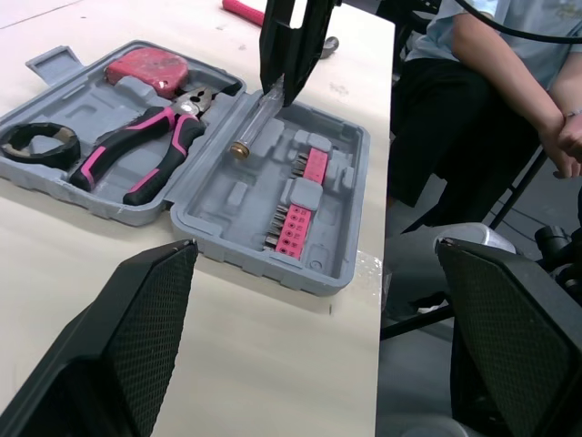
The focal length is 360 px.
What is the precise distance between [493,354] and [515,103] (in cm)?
92.4

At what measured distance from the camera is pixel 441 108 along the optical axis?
0.841 meters

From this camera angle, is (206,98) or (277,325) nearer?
(277,325)

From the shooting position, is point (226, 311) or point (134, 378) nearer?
point (134, 378)

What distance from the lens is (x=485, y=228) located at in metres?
0.403

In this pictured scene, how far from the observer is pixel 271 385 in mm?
190

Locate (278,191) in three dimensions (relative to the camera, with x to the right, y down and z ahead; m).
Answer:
(-0.005, -0.021, 0.275)

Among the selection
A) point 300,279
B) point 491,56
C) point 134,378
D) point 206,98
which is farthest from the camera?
point 491,56

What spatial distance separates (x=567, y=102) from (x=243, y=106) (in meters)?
0.832

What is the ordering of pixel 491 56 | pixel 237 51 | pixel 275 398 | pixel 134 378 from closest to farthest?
pixel 134 378
pixel 275 398
pixel 237 51
pixel 491 56

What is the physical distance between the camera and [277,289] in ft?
0.746

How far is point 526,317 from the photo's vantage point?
6.5cm

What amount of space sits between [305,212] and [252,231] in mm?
40

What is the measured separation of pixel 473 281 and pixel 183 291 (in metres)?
0.071

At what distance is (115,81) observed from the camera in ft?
1.035

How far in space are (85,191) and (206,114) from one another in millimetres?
122

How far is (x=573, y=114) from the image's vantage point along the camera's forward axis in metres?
0.773

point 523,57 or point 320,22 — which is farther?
point 523,57

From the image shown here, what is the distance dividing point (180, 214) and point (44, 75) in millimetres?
166

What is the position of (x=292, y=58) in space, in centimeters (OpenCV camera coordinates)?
(0.5, -10.7, 23.8)

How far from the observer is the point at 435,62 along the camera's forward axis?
2.871 ft

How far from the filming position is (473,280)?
8.4cm

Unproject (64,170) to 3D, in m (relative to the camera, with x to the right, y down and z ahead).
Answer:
(-0.146, -0.032, 0.237)
